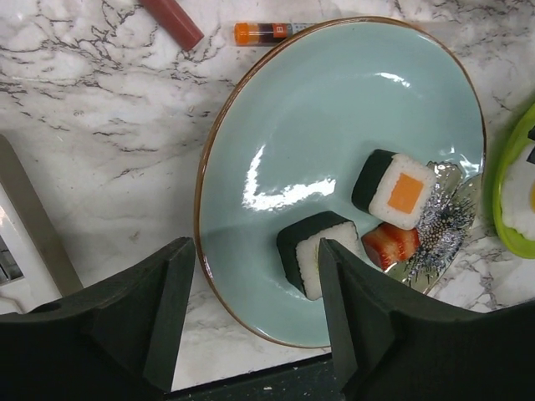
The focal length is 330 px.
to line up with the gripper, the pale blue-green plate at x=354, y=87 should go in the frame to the left.
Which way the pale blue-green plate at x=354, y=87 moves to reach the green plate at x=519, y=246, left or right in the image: right.
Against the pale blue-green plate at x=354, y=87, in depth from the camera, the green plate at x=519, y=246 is farther.
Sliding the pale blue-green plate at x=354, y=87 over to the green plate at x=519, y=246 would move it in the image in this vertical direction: down.
